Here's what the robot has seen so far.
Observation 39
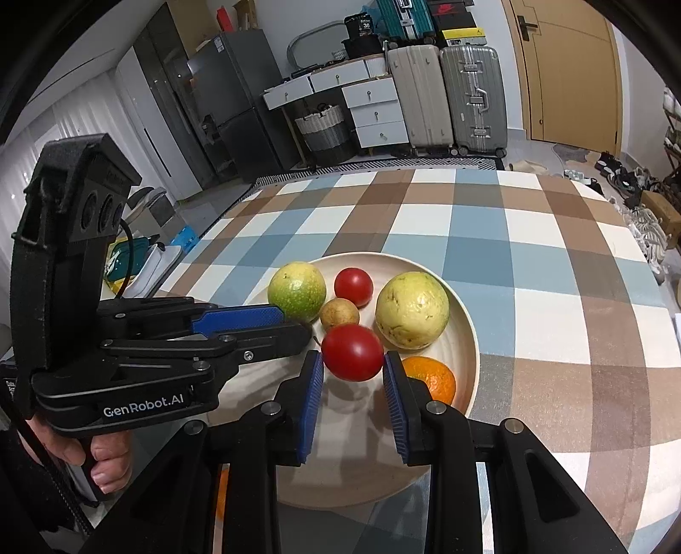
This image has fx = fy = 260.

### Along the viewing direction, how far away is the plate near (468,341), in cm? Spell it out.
Fifteen centimetres

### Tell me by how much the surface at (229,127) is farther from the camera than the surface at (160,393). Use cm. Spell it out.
One hundred sixty-three centimetres

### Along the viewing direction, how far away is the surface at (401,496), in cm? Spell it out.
Twelve centimetres

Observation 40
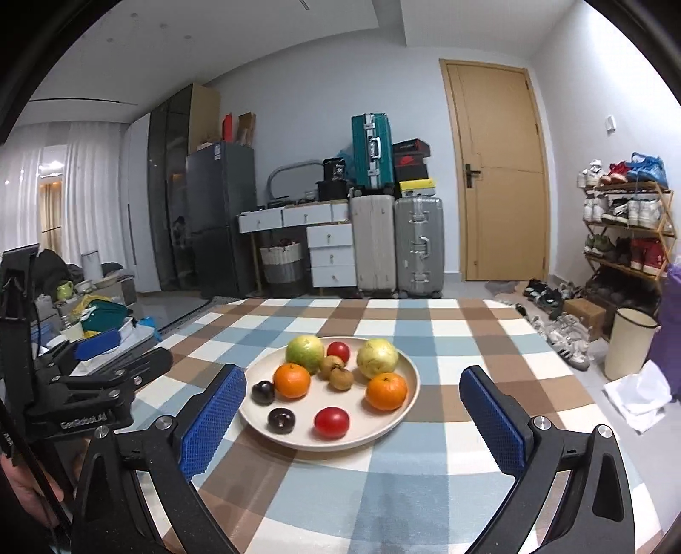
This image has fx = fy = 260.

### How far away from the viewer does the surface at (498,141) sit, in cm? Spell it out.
One hundred seventy-seven centimetres

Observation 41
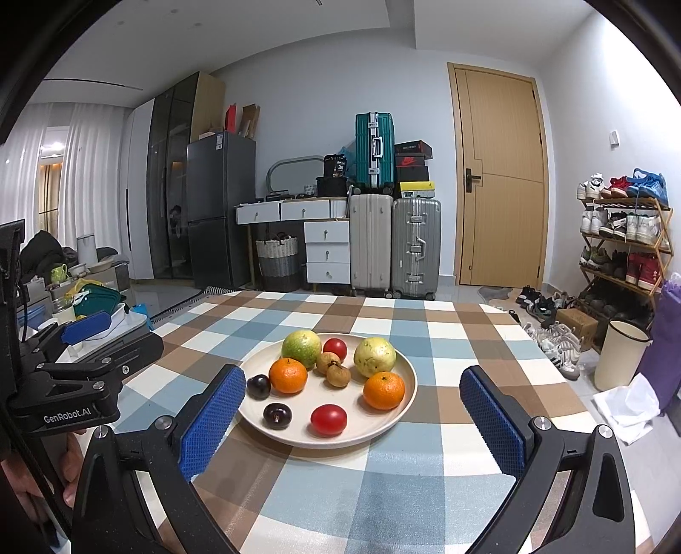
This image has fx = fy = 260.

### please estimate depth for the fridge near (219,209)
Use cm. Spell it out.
One hundred ninety-four centimetres

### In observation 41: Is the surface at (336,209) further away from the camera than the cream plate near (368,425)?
Yes

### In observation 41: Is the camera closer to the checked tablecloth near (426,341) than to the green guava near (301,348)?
No

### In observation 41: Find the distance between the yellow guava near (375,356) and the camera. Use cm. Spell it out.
Twenty-seven centimetres

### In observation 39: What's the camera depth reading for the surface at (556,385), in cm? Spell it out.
Thirteen centimetres

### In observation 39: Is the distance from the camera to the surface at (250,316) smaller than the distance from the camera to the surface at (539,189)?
Yes

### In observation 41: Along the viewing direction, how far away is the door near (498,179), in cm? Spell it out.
One hundred ninety centimetres

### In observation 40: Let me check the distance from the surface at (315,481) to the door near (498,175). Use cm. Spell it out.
Two hundred forty-seven centimetres

